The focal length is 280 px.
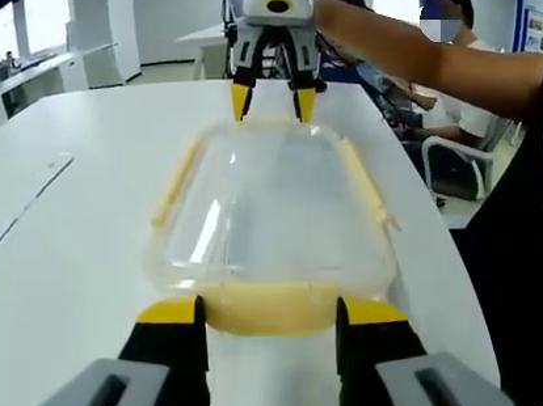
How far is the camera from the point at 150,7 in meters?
3.52

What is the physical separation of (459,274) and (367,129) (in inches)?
12.77

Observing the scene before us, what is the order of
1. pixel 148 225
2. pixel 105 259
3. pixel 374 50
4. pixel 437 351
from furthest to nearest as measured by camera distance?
pixel 374 50 > pixel 148 225 > pixel 105 259 > pixel 437 351

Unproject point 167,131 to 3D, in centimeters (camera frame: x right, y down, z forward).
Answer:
(-19.2, -12.8, 46.9)

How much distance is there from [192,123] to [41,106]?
0.72 m

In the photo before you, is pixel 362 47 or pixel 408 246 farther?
pixel 362 47

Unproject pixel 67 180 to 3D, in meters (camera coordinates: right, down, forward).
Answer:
(-0.323, -0.026, 0.351)

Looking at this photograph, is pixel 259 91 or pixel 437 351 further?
pixel 259 91

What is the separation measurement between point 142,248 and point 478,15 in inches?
238.28

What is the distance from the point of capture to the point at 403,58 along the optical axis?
33.3 cm

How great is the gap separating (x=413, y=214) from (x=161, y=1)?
5.06 metres

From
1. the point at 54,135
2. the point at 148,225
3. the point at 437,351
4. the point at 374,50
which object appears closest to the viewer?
the point at 437,351

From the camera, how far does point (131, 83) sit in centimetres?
345.3

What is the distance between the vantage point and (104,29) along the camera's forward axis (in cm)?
282.6

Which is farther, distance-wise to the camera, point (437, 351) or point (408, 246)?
point (408, 246)

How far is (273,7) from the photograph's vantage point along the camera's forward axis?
0.23 metres

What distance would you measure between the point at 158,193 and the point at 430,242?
329 millimetres

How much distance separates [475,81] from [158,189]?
48.0cm

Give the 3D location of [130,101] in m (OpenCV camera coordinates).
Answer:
(-0.373, -0.258, 0.624)

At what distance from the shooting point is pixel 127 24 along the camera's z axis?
3149 millimetres

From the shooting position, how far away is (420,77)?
0.35 meters

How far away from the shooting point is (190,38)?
6.068ft

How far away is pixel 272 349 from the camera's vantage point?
18.9 cm
